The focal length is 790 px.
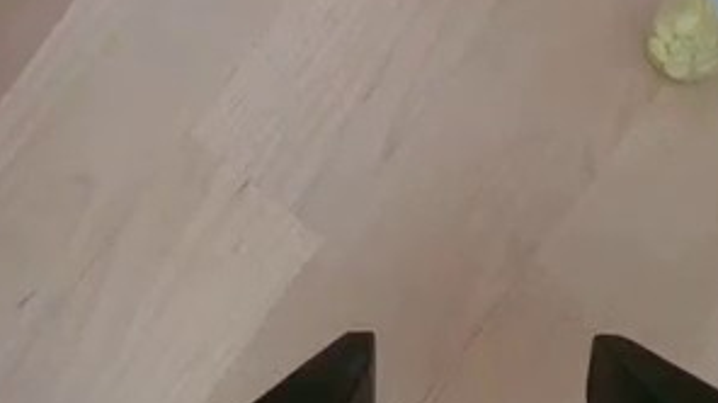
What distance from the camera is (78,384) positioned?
21.9 centimetres

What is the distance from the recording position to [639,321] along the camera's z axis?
0.206 m

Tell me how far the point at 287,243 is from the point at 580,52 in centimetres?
9.4

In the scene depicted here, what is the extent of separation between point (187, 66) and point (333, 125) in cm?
4.3

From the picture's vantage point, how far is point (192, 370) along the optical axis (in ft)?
0.711

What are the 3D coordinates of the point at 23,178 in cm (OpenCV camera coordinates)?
(-9.2, -0.6, 22.2)

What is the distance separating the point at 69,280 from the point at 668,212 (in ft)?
0.539

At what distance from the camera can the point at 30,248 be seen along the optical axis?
0.726 feet

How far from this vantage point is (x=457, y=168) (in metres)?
0.211

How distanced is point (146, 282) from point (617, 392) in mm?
156

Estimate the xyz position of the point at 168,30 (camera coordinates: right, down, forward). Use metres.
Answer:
(-0.051, -0.046, 0.219)

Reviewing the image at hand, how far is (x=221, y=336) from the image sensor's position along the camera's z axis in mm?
216

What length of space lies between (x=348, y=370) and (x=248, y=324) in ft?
0.422

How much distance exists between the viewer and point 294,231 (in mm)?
215

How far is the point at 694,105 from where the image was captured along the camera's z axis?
8.11 inches

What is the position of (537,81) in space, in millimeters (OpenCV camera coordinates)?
(48, -32, 210)

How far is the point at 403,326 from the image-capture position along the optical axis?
212 mm

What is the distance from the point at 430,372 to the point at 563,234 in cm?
5.2
